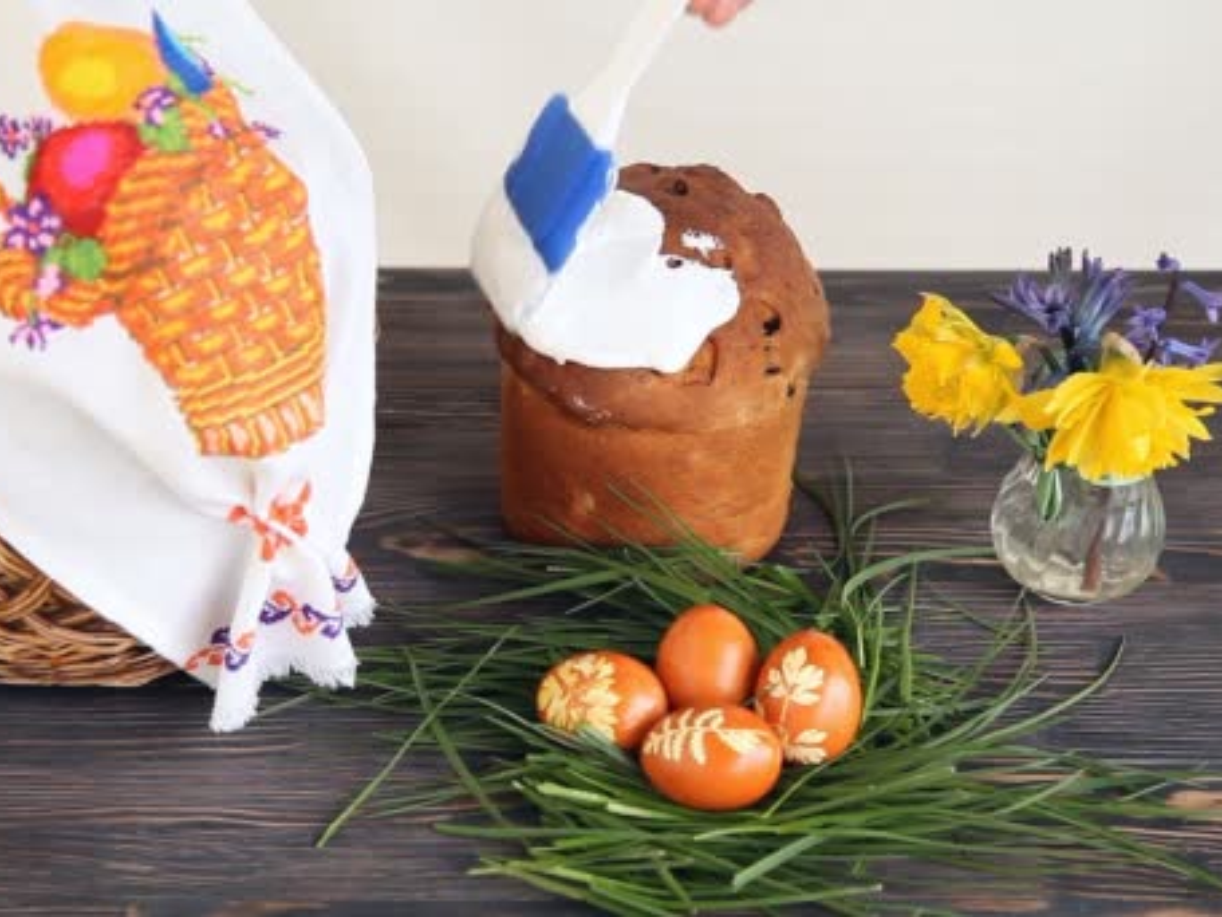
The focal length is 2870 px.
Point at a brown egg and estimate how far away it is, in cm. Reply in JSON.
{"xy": [714, 757], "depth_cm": 116.2}
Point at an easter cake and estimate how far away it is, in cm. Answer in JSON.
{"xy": [663, 374], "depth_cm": 124.3}
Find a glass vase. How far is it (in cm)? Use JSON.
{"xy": [1075, 532], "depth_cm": 130.0}
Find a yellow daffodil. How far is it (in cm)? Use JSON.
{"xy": [1129, 414], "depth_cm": 120.0}
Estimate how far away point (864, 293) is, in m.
1.514
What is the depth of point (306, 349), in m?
1.150
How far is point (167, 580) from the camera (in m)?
1.183
